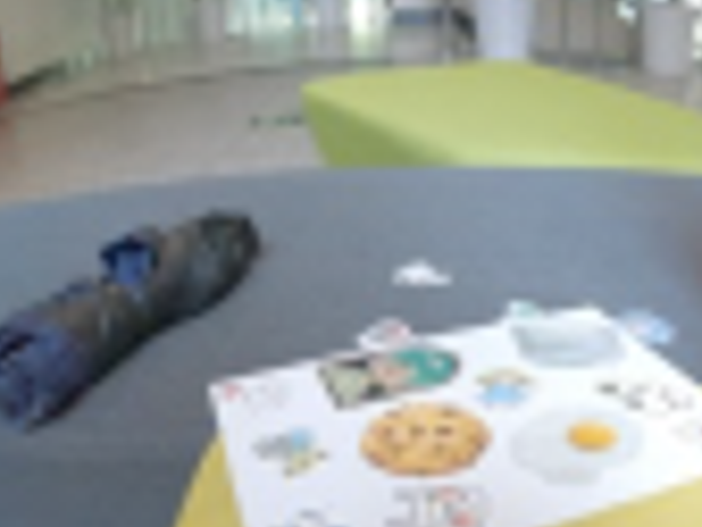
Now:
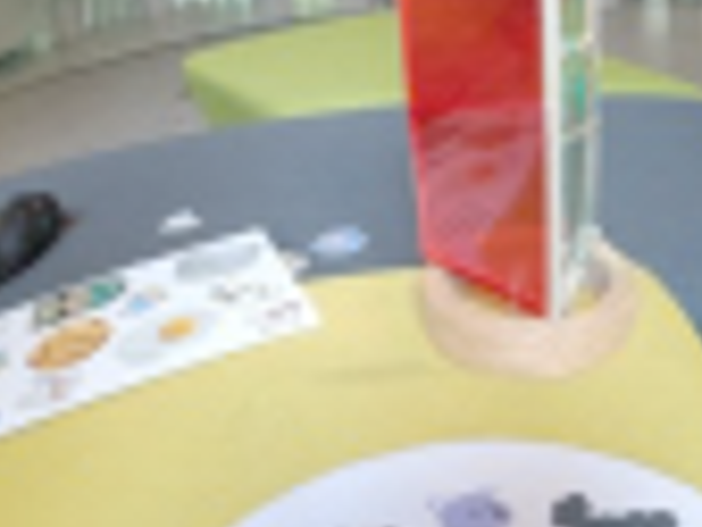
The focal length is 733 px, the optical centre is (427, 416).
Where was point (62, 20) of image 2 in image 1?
[113, 36]
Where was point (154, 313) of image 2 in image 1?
[537, 408]
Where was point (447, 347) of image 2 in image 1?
out of view
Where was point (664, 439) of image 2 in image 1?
out of view
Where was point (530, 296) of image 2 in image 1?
out of view
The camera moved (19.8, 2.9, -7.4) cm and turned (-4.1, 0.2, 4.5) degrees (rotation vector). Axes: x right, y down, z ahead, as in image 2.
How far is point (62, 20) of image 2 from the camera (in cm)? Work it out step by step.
Same point in image 1: (113, 36)
Lens distortion: too large to triangulate
Estimated depth ≈ 511.9 cm
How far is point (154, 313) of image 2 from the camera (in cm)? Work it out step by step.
Same point in image 1: (537, 408)
Lens distortion: too large to triangulate
Estimated depth ≈ 38.9 cm
